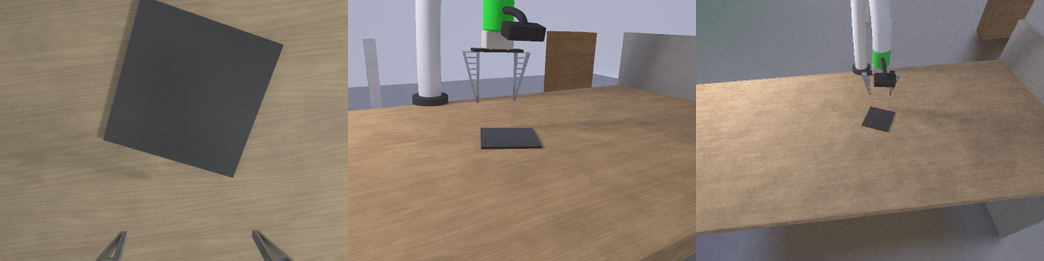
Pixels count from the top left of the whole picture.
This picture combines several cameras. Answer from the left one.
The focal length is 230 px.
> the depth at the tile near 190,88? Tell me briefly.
The camera is 6.7 in from the tile near 190,88.
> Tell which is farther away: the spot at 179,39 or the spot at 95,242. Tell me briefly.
The spot at 95,242, I'd say.
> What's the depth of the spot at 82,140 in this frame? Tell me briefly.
I'd estimate 7.1 in.
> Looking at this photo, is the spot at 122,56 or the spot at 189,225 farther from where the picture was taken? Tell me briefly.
The spot at 189,225 is the more distant one.
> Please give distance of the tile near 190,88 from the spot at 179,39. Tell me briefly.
They're about 1.4 in apart.
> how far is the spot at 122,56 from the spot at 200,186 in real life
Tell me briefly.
About 4.6 in.
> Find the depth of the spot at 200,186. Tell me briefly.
7.5 in, roughly.
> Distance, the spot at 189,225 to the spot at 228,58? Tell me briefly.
It's about 5.4 in.
